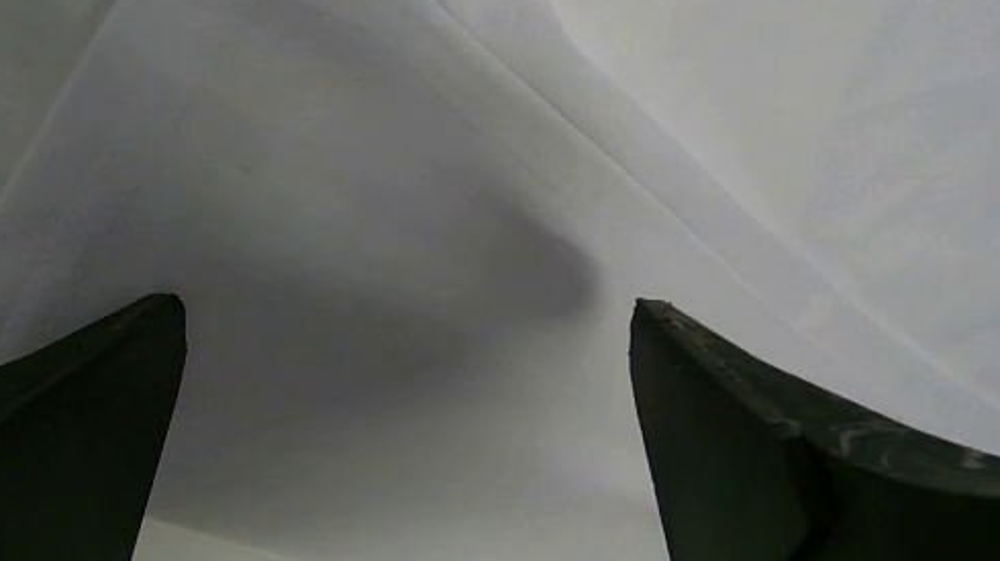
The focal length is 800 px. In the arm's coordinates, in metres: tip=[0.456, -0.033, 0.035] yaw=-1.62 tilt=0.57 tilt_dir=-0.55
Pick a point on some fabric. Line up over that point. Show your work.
Fabric: at (531, 33)
Spot straight below the gripper: (377, 270)
Gap right in the image: about 0.031 m
Gap up in the image: about 0.048 m
Image right, in the arm's axes = (cos(yaw), sin(yaw)) = (cos(-1.62), sin(-1.62)) = (-0.049, -0.999)
Image up, in the arm's axes = (-sin(yaw), cos(yaw)) = (0.999, -0.049)
Move = gap right * image right + gap up * image up = 0.031 * (-0.049, -0.999) + 0.048 * (0.999, -0.049) = (0.046, -0.033) m
Goal = tip + move = (0.456, -0.033) + (0.046, -0.033) = (0.502, -0.066) m
Distance to move = sqrt(0.046^2 + (-0.033)^2) = 0.057 m
Lined up already (within 0.02 m)? 0.057 >= 0.02, so no
